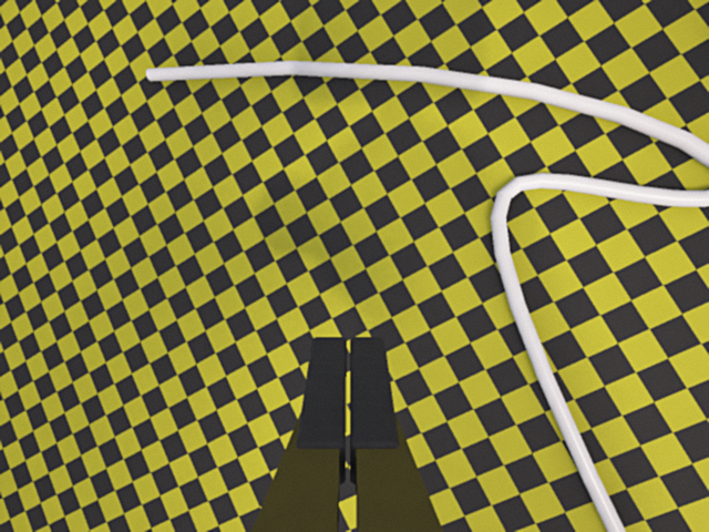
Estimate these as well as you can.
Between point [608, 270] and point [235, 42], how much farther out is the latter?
3.9 centimetres
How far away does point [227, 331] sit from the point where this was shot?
17.6 centimetres
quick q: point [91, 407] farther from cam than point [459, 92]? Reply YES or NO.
YES
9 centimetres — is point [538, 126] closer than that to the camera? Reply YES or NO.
NO
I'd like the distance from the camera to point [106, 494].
18.9 centimetres
